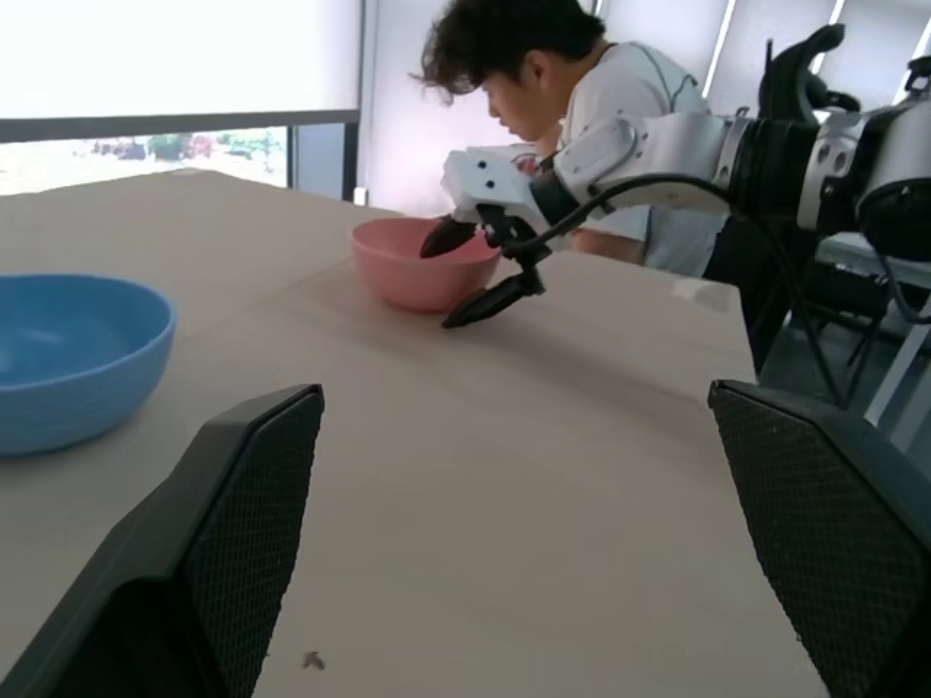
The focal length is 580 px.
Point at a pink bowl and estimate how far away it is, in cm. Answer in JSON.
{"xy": [389, 262], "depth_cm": 45.0}
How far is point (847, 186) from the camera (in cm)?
31.5
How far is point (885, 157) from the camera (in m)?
0.298
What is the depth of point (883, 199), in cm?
29.5
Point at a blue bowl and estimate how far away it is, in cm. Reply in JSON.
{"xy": [85, 341], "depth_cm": 34.7}
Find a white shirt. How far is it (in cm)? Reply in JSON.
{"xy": [637, 80], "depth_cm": 88.9}
